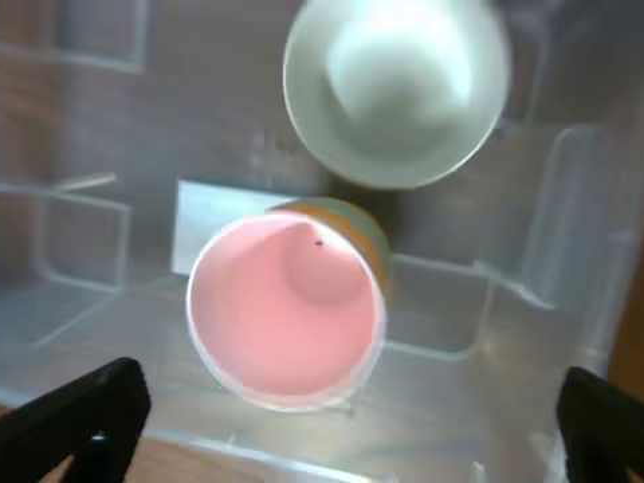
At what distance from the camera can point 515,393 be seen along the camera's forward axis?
1.050 ft

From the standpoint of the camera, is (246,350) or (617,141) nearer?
(246,350)

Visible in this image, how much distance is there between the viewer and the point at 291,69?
0.242 m

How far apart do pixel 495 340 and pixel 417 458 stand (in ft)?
0.379

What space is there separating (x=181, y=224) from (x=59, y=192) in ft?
0.352

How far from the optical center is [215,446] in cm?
37.3

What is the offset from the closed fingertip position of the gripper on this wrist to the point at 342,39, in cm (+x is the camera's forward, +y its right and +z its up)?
(16.5, 0.8, 15.6)

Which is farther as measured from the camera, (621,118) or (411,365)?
(411,365)

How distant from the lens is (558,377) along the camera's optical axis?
312 millimetres

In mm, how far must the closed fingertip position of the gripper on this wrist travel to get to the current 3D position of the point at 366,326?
79

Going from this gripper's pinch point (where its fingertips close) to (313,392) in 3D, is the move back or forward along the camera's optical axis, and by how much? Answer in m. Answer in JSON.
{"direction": "forward", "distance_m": 0.075}

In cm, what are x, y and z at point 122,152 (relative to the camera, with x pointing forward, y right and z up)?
(34.1, -15.2, 6.8)

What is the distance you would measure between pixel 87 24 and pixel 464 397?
15.70 inches

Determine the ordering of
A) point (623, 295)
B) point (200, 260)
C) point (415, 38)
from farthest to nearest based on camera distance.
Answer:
point (623, 295), point (415, 38), point (200, 260)

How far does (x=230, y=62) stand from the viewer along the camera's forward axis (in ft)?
1.027

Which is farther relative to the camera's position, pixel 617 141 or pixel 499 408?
pixel 499 408

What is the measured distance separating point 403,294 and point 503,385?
104 mm

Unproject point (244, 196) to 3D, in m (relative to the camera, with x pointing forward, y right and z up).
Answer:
(0.327, -0.057, 0.033)

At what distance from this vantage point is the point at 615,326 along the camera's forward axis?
299mm

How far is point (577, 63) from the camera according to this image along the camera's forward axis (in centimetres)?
27.6

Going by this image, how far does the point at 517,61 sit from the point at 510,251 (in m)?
0.130

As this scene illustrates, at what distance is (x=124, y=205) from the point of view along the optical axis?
348 mm

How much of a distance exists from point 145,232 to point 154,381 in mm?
127

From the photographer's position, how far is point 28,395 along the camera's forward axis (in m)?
0.397

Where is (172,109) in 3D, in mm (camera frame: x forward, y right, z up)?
(327, -110, 98)

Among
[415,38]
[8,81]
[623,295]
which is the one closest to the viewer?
[415,38]

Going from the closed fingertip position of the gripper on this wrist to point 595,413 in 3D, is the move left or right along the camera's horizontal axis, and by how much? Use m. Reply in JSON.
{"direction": "right", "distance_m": 0.044}
